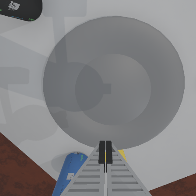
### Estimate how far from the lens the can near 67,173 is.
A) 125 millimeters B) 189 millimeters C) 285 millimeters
C)

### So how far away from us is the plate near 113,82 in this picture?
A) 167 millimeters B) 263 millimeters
B)

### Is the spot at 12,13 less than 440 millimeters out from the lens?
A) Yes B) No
A)

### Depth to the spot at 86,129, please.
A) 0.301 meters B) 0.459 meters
A)

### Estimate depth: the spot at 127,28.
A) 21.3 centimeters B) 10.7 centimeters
A)

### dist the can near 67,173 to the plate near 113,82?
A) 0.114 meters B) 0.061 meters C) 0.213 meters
C)

